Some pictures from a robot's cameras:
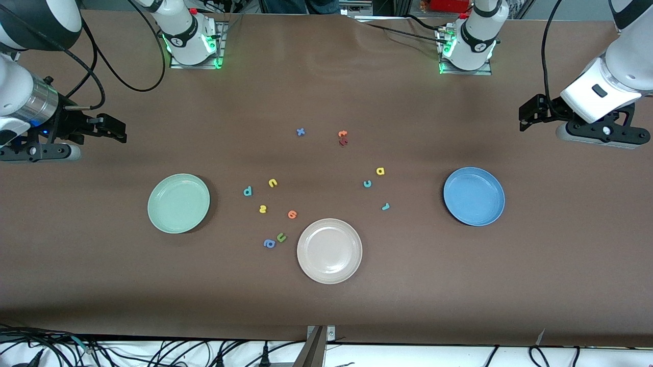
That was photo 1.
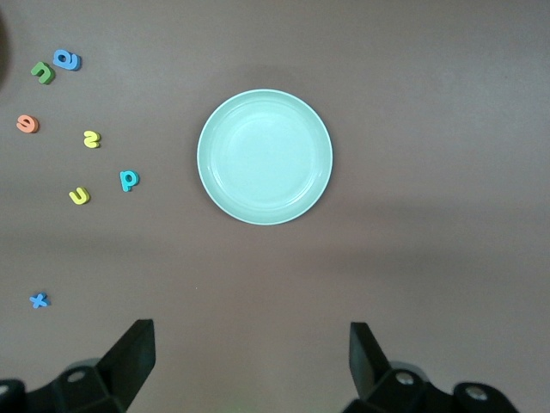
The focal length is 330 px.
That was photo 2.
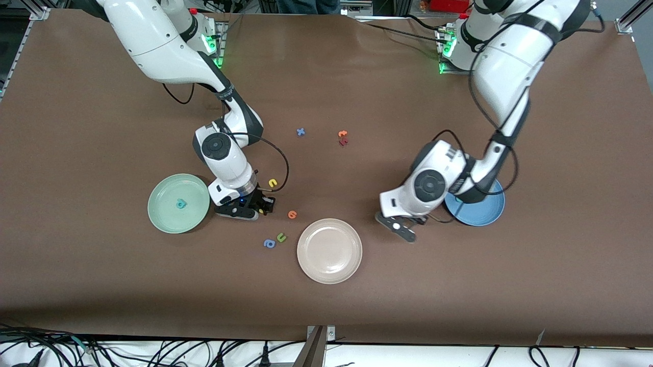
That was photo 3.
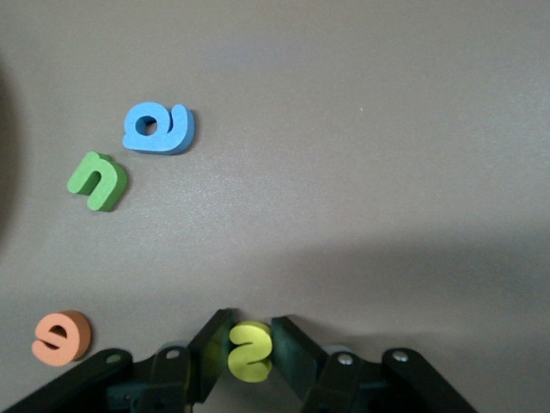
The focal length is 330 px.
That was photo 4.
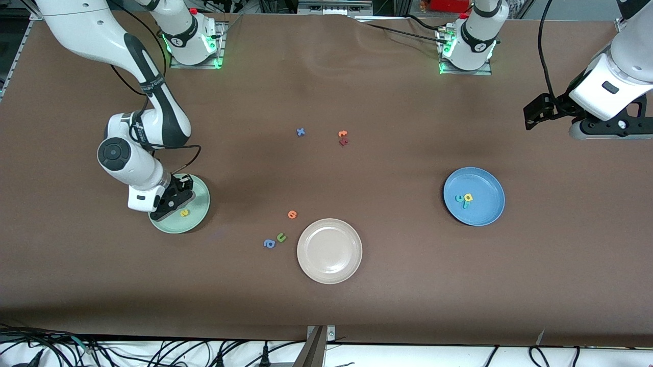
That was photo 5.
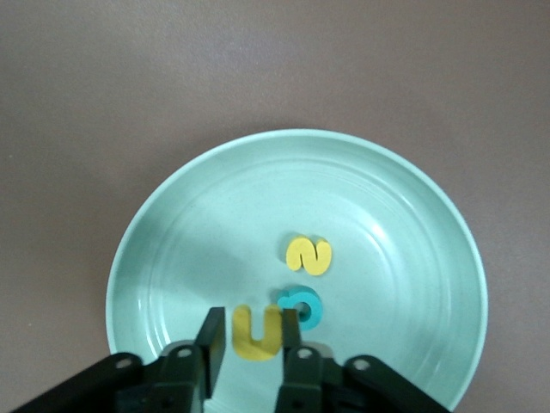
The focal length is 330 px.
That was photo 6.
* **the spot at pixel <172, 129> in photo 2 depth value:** 20 in
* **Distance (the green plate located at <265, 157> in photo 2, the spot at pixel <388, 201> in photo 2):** 8 in
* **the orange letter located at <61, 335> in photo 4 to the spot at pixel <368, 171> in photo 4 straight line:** 7 in
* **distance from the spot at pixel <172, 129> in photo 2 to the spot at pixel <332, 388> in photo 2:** 21 in
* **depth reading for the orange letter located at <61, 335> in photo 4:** 6 in
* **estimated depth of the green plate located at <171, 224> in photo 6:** 7 in
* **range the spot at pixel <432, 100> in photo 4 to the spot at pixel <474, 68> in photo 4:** 1 in
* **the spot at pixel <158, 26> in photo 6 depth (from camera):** 7 in
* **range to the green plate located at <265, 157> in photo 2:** 20 in
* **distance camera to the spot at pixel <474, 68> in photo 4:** 6 in
